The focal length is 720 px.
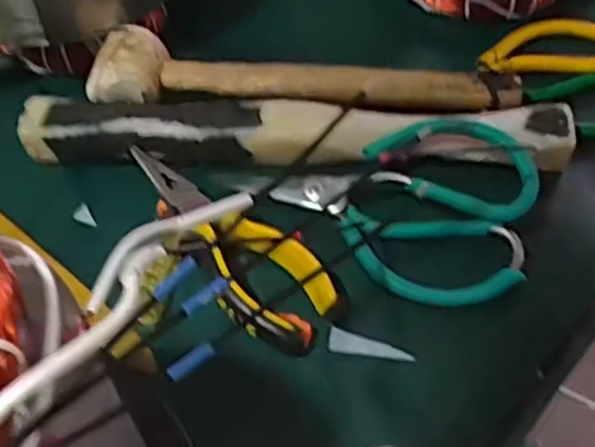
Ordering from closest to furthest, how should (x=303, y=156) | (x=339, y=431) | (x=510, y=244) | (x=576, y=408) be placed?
(x=339, y=431) < (x=510, y=244) < (x=303, y=156) < (x=576, y=408)

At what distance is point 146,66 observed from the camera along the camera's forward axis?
451 millimetres

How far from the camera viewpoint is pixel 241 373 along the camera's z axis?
0.356 m

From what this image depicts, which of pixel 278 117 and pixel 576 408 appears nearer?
pixel 278 117

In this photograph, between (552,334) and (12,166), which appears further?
(12,166)

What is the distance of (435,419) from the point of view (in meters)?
0.335

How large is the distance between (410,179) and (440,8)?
192mm

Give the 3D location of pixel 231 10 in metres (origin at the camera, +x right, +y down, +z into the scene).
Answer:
(-0.052, -0.167, 0.567)

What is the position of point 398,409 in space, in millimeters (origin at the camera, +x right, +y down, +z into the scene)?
(48, 89, 341)

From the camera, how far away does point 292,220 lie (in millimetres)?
409

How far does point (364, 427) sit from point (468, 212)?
131 millimetres

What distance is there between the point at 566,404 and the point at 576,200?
886 millimetres

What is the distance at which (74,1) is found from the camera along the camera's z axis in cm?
46.1

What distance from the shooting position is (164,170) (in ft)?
1.361

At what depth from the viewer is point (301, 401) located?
348 mm

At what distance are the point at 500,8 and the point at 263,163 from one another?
22.4 centimetres

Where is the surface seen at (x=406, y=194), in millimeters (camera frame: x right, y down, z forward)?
(62, -16, 405)

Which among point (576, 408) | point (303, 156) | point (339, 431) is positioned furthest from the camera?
point (576, 408)

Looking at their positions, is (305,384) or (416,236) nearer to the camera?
(305,384)

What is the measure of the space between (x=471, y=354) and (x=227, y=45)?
322 mm

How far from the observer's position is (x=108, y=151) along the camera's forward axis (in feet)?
1.450

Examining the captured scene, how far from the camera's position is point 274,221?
41.1 cm

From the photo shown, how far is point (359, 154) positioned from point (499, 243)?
9.4 centimetres
